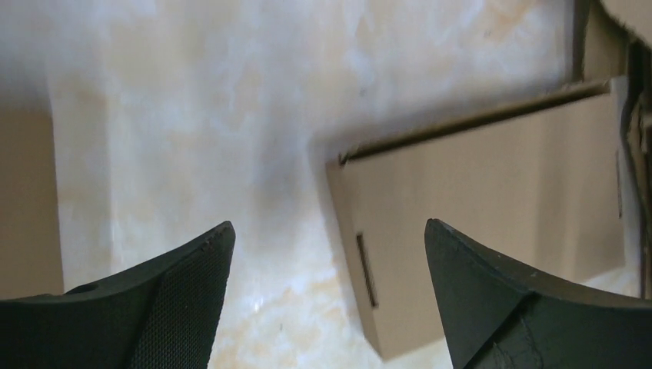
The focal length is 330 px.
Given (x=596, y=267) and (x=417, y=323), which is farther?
(x=596, y=267)

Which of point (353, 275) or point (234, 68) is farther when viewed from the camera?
point (353, 275)

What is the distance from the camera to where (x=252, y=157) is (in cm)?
20.2

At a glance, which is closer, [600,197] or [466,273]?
[466,273]

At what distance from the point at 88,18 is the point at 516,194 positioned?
26.8 cm

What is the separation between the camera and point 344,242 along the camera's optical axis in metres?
0.223

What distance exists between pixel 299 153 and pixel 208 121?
56 mm

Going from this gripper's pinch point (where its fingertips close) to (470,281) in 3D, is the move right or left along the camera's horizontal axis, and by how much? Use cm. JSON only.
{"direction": "right", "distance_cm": 4.2}

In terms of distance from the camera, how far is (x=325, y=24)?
0.201 meters

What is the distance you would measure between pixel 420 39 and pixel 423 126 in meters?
0.057

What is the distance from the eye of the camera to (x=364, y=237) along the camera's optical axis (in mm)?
193

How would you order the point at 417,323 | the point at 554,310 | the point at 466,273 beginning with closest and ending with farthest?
the point at 554,310
the point at 466,273
the point at 417,323

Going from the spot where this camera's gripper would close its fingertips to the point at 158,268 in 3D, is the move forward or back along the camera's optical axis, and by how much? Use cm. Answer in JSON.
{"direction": "back", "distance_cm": 6.1}

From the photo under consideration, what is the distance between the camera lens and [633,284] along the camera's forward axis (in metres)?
0.299

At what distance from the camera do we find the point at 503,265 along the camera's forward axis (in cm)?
9.5

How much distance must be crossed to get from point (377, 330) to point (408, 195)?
8.6cm

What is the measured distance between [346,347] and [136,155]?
7.37 inches

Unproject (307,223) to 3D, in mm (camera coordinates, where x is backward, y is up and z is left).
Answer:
(-217, -25, 15)

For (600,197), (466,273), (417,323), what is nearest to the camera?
(466,273)

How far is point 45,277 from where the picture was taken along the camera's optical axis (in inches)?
6.69

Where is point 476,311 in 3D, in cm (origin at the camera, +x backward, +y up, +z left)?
(-9.5, -3.7, -4.2)

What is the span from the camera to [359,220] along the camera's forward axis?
190 mm

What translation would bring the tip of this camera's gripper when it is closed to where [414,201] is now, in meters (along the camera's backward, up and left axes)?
(-0.048, 0.009, -0.049)

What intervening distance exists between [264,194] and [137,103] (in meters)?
0.087

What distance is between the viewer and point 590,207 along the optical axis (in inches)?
9.11

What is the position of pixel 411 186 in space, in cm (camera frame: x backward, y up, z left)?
(-19.6, -0.1, -4.7)

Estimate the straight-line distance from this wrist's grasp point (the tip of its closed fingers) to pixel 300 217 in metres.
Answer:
0.069
